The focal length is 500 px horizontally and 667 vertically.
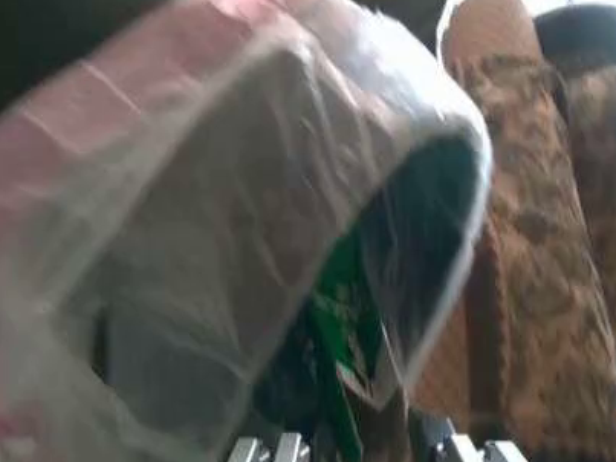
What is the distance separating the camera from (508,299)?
0.625m

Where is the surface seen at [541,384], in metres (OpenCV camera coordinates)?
(0.282, 0.139, 0.574)

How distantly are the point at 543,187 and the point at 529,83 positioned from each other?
0.701 ft

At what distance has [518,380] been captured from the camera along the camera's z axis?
0.581m

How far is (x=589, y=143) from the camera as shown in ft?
3.315

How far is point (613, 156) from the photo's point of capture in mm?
1033

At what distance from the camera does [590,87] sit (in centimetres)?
101.0

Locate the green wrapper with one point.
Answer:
(349, 338)

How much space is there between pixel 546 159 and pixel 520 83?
152 millimetres

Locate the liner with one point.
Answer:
[176, 201]

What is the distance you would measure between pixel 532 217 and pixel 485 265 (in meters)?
0.098

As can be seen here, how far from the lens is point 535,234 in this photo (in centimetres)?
68.1

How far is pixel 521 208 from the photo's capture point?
27.99 inches

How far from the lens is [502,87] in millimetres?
877

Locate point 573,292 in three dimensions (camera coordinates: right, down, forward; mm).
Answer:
(353, 61, 633)
